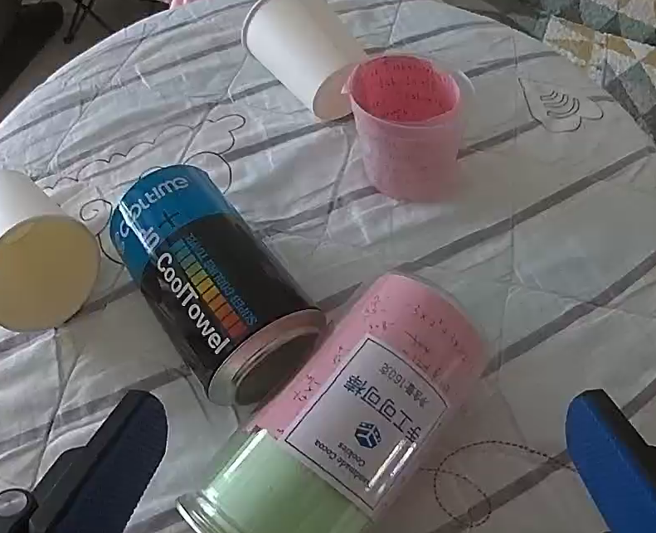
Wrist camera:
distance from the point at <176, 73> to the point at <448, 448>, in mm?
336

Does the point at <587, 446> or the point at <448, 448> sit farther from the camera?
point at <448, 448>

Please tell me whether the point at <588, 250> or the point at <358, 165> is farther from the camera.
point at <358, 165>

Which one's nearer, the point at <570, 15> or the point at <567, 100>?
point at <567, 100>

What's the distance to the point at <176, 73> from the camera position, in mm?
379

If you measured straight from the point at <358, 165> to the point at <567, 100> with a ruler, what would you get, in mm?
177

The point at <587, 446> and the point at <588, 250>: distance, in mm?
213

